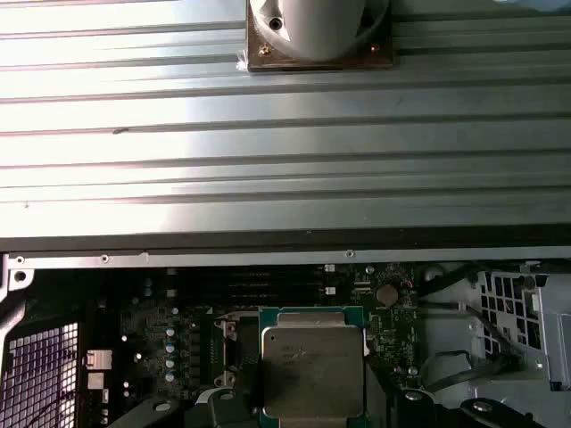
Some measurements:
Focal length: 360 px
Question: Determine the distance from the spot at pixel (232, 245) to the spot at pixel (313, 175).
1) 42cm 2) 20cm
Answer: 2)

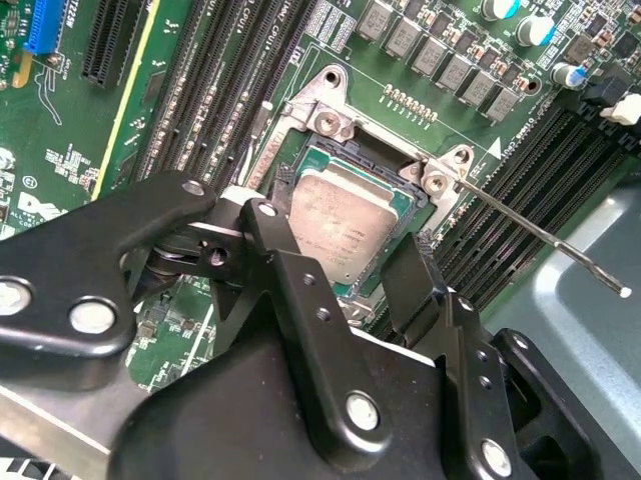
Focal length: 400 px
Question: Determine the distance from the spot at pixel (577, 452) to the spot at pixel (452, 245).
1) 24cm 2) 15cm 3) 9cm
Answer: 3)

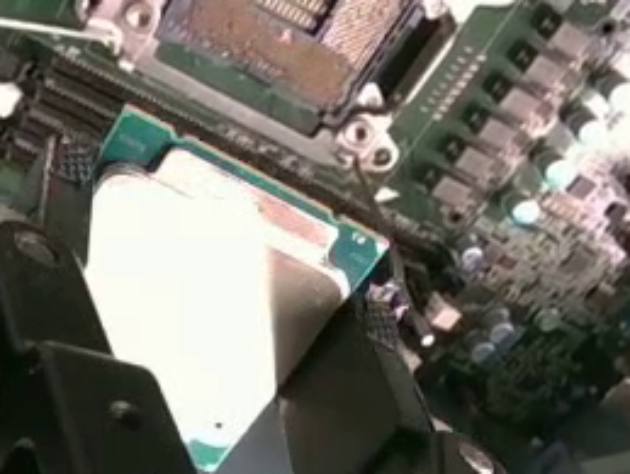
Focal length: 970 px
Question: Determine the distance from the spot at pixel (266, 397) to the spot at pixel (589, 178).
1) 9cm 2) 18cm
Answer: 2)

